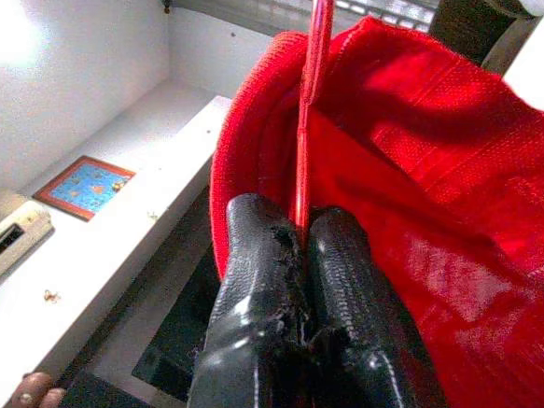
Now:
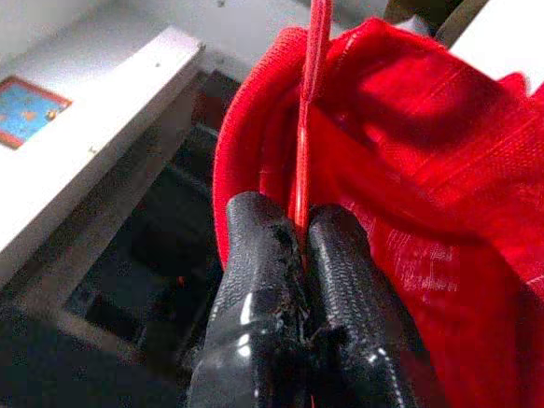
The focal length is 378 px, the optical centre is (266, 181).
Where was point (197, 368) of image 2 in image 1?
on the gripper
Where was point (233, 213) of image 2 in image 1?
on the gripper
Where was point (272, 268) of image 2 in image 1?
on the gripper
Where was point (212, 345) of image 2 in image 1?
on the gripper
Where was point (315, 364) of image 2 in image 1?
on the gripper
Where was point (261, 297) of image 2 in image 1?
on the gripper
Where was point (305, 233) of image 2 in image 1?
on the gripper
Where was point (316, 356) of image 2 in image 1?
on the gripper
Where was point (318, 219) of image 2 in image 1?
on the gripper
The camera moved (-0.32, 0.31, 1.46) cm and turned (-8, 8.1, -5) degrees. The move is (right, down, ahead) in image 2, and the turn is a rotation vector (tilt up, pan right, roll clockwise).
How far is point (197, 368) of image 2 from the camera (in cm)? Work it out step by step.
Same point in image 1: it moves with the camera, so can't triangulate
Estimated depth ~ 5.9 cm
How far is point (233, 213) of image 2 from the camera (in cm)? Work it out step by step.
Same point in image 1: it moves with the camera, so can't triangulate
Estimated depth ~ 8.5 cm
